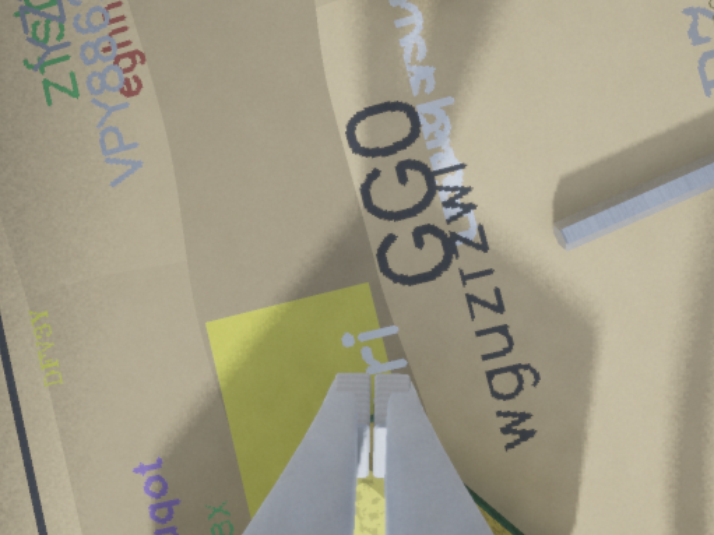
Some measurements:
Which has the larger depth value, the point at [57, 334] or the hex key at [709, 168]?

The point at [57, 334] is further away.

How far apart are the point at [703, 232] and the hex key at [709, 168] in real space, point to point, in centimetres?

Just about 1.9 centimeters.

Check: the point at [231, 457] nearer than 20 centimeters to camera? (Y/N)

Y.

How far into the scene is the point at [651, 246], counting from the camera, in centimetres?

About 12.6 centimeters.

